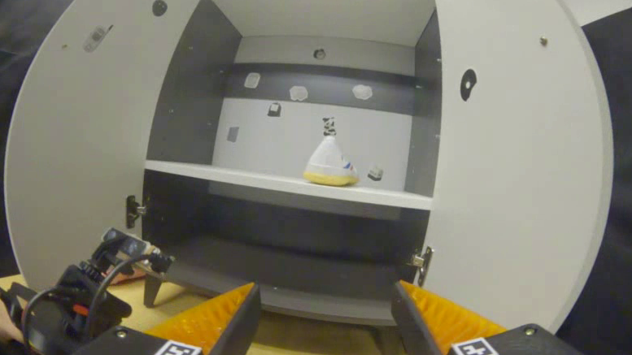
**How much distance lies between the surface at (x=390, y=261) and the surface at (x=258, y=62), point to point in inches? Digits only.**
26.9

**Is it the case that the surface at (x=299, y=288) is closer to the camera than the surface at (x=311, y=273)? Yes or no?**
yes

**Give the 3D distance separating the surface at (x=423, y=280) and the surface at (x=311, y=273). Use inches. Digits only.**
9.4

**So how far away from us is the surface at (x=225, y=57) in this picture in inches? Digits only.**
23.6

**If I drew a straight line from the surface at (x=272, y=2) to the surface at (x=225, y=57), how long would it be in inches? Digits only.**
8.4

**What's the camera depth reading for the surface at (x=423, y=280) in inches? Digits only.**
11.6

